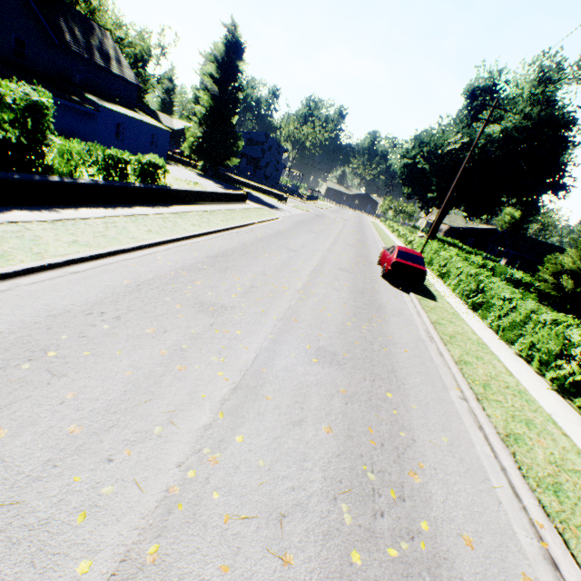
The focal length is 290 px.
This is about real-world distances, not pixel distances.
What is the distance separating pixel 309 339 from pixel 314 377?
131 centimetres

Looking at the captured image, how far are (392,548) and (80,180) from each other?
11.9 meters

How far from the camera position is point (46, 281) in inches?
206

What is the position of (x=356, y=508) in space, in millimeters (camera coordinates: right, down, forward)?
(731, 2423, 3225)

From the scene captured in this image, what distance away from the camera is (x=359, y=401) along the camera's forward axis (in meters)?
4.97

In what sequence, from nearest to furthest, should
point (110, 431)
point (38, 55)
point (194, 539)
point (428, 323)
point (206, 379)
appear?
point (194, 539) → point (110, 431) → point (206, 379) → point (428, 323) → point (38, 55)

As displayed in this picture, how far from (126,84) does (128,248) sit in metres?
35.8

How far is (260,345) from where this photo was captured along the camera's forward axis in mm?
5559

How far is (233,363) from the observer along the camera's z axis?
482 centimetres

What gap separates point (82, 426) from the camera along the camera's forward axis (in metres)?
3.08

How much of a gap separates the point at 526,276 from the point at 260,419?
31748 millimetres

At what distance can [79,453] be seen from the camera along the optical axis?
2.83 m

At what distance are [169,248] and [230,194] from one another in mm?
12903

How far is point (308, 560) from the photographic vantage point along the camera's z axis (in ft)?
8.64

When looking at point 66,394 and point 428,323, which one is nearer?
point 66,394

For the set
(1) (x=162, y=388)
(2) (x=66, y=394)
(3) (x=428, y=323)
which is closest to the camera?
(2) (x=66, y=394)

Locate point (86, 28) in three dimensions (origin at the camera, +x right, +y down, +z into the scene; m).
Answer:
(-20.73, -26.64, 29.55)

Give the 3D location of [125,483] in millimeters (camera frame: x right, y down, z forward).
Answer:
(-1546, 1811, 2727)

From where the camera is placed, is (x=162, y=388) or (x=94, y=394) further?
(x=162, y=388)

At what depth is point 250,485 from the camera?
3082 mm

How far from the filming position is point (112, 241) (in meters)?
7.54

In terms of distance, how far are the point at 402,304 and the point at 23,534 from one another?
1133 centimetres

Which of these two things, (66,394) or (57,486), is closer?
(57,486)
